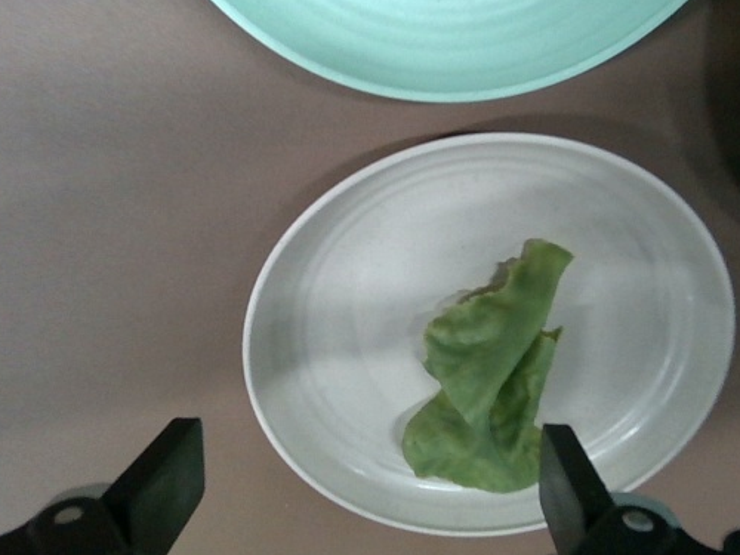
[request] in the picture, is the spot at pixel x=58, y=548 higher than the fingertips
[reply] no
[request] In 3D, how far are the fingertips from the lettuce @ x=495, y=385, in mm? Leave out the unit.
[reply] 63
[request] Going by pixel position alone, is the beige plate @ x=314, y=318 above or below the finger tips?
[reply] above
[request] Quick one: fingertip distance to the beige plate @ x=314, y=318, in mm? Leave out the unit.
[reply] 87
